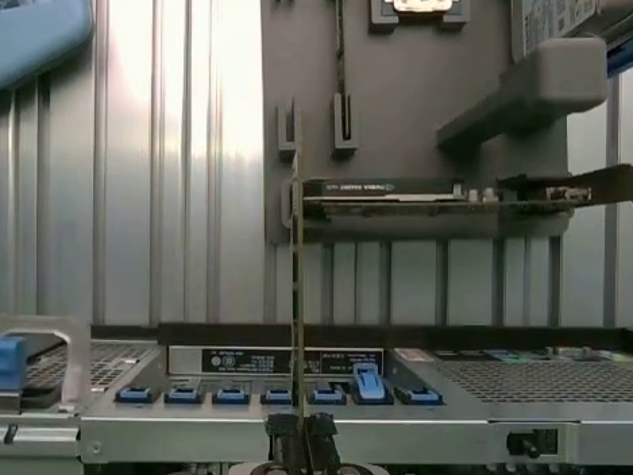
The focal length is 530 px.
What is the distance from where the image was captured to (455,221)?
376mm

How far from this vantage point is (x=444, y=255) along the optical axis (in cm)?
38.0

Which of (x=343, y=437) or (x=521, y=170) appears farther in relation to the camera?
(x=521, y=170)

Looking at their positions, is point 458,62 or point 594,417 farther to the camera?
point 458,62

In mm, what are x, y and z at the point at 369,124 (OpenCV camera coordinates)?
(35, -76, 367)

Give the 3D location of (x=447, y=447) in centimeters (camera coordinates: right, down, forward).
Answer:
(4.9, 8.0, 20.3)

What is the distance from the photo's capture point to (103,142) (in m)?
0.357

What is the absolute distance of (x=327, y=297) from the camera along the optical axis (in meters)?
0.370

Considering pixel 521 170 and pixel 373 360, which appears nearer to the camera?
pixel 373 360

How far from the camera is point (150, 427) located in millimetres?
193

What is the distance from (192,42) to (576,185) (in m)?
0.261

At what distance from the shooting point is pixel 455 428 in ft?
0.669

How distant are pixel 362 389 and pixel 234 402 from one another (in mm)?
56

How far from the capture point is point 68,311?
351mm

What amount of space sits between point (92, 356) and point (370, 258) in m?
0.193

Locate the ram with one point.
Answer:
(297, 277)

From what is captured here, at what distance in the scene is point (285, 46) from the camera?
0.363 m

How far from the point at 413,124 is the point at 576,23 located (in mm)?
109
